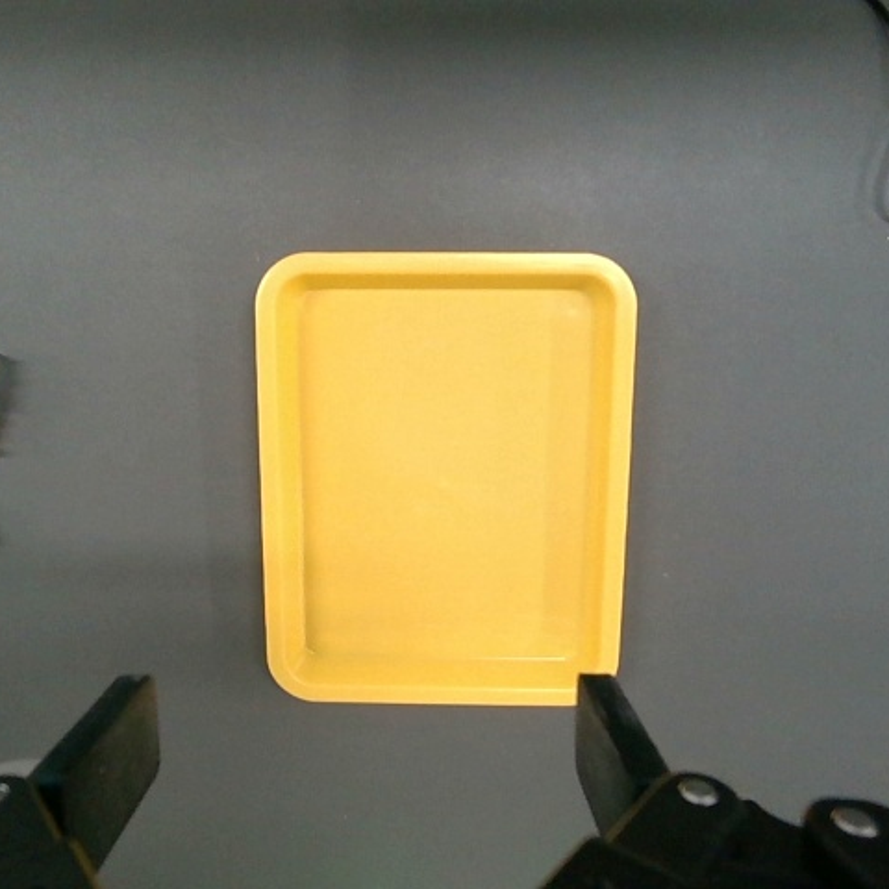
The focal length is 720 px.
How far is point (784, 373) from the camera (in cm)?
52.2
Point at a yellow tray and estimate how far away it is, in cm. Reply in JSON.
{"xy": [445, 393], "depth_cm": 53.4}
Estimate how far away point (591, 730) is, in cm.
13.5
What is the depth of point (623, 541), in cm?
52.1
